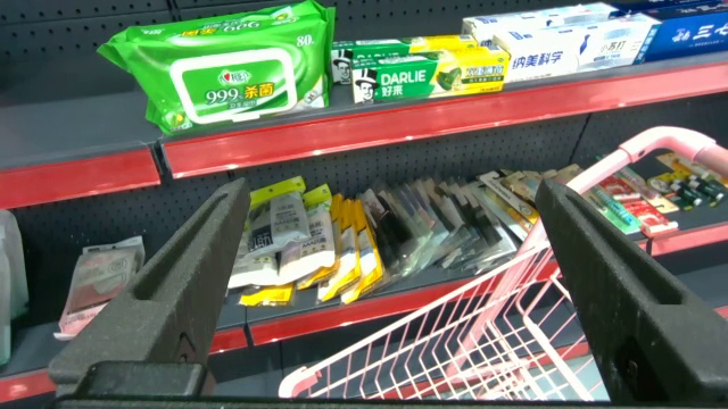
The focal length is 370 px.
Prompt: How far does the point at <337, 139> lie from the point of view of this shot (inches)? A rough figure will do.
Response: Seen from the camera, the point at <337, 139> lies at a depth of 17 inches.

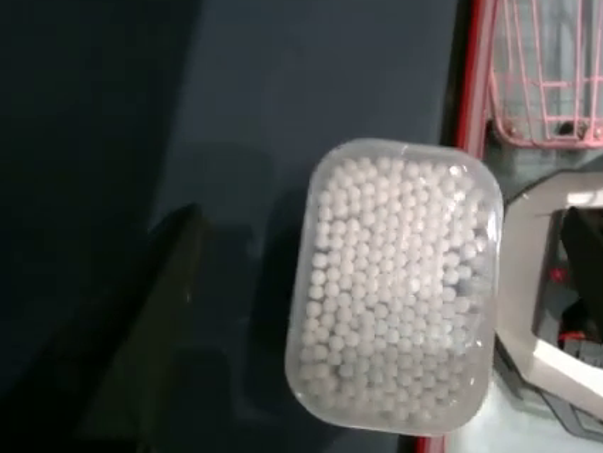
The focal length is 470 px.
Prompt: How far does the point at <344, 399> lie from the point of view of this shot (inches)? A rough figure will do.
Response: Seen from the camera, the point at <344, 399> lies at a depth of 5 inches.

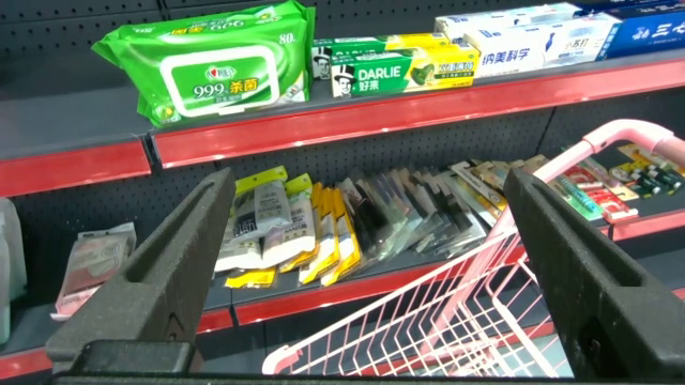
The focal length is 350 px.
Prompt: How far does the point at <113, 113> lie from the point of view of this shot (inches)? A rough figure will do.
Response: Seen from the camera, the point at <113, 113> lies at a depth of 17 inches.

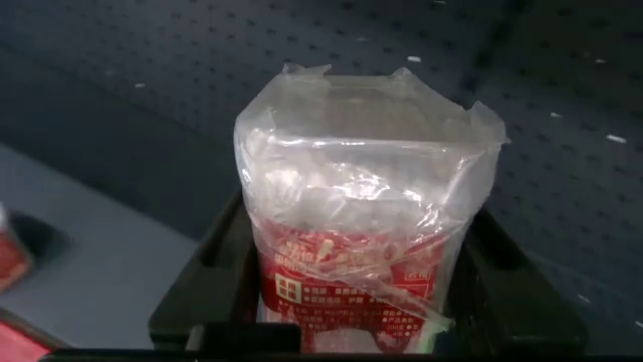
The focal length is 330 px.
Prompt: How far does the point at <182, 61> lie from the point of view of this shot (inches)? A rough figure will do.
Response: Seen from the camera, the point at <182, 61> lies at a depth of 17 inches.

